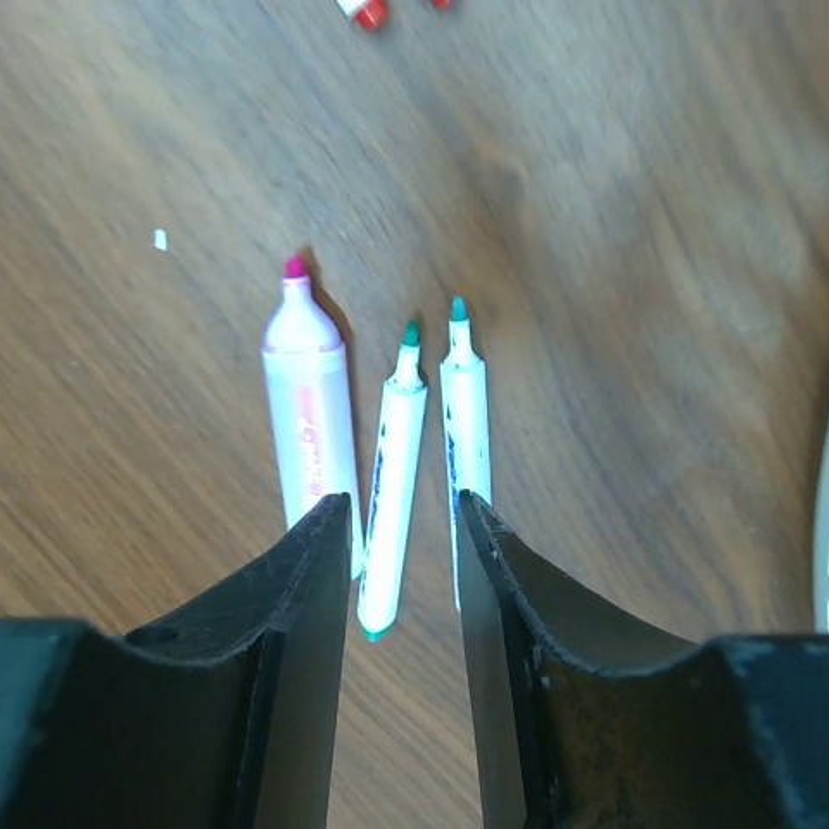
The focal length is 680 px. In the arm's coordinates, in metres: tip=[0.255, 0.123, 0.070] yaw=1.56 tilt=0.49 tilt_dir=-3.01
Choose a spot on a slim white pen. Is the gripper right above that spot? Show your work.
Slim white pen: at (403, 392)
Going straight down, the gripper lands at: (417, 416)
Offset right in the picture ≈ -0.004 m
Offset up in the picture ≈ 0.008 m
Picture right, in the arm's axes = (cos(yaw), sin(yaw)) = (cos(1.56), sin(1.56)) = (0.011, 1.000)
Picture up, in the arm's axes = (-sin(yaw), cos(yaw)) = (-1.000, 0.011)
Move = offset right × picture right + offset up × picture up = -0.004 × (0.011, 1.000) + 0.008 × (-1.000, 0.011) = (-0.008, -0.004) m
Target = tip + move = (0.255, 0.123) + (-0.008, -0.004) = (0.247, 0.119) m
Length of the move = √((-0.008)² + (-0.004)²) = 0.009 m
Lined up (within 0.02 m)? 0.009 < 0.02, so yes
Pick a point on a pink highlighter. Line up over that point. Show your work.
Pink highlighter: at (303, 346)
Going straight down, the gripper lands at: (417, 416)
Offset right in the picture ≈ -0.031 m
Offset up in the picture ≈ 0.023 m
Picture right, in the arm's axes = (cos(yaw), sin(yaw)) = (cos(1.56), sin(1.56)) = (0.011, 1.000)
Picture up, in the arm's axes = (-sin(yaw), cos(yaw)) = (-1.000, 0.011)
Move = offset right × picture right + offset up × picture up = -0.031 × (0.011, 1.000) + 0.023 × (-1.000, 0.011) = (-0.023, -0.031) m
Target = tip + move = (0.255, 0.123) + (-0.023, -0.031) = (0.232, 0.092) m
Length of the move = √((-0.023)² + (-0.031)²) = 0.039 m
Lined up before moving (within 0.02 m)? 0.039 ≥ 0.02, so no
